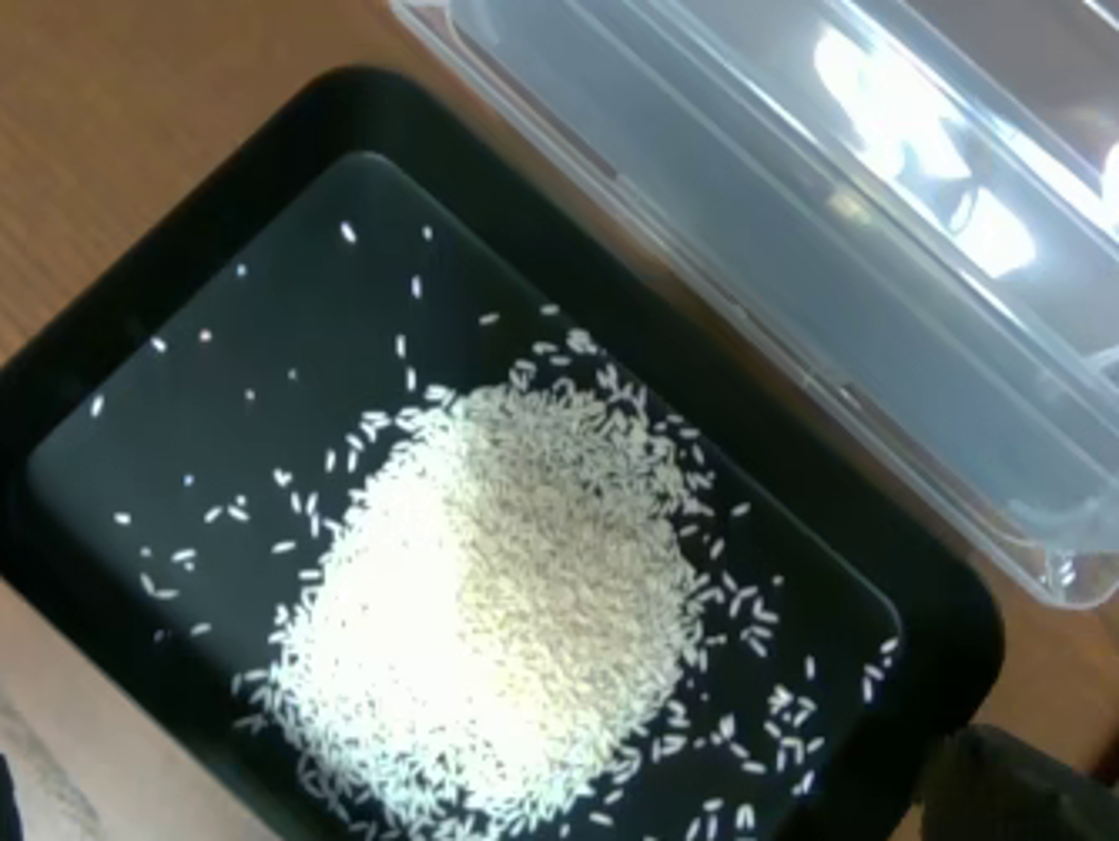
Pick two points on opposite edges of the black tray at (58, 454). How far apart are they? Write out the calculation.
True span ≈ 20.0 cm
Opposite edges: (265, 819), (694, 336)
Apparent span = √((694 - 265)² + (819 - 336)²) = 646 px
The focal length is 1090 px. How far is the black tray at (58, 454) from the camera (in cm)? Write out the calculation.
Depth = focal length × true span / apparent span = 1090 × 20.0 / 646 = 33.7 cm
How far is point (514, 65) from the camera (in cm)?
37.5
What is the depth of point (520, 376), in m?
0.358
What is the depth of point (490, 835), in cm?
32.4
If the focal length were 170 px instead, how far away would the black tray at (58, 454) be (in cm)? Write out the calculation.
Depth = focal length × true span / apparent span = 170 × 20.0 / 646 = 5.3 cm
